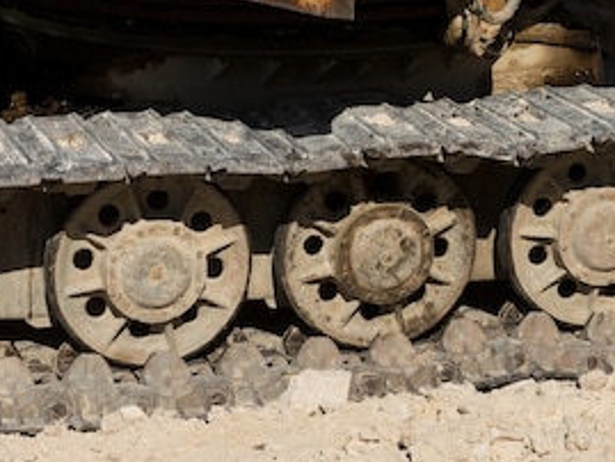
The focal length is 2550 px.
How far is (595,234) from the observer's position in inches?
399

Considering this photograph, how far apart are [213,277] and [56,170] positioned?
932 millimetres

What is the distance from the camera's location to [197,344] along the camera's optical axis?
388 inches

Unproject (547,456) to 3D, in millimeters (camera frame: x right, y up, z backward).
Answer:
(871, -817, -9274)

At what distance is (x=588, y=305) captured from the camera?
404 inches

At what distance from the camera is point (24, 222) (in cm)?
967

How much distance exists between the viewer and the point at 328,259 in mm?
9898

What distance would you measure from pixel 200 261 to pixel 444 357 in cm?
104

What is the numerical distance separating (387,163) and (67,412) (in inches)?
60.4

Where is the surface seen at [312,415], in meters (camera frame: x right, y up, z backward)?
(0.02, -0.69, -9.62)

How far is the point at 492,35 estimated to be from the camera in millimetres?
10292

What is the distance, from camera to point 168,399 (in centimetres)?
961

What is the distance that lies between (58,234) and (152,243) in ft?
1.17

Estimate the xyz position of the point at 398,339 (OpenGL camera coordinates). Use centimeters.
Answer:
(36, -42, -998)

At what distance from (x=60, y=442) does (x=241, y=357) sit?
0.86 m

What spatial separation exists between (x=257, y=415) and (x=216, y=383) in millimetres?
207

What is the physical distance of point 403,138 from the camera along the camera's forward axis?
9.56m

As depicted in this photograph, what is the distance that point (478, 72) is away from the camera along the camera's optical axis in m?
10.5
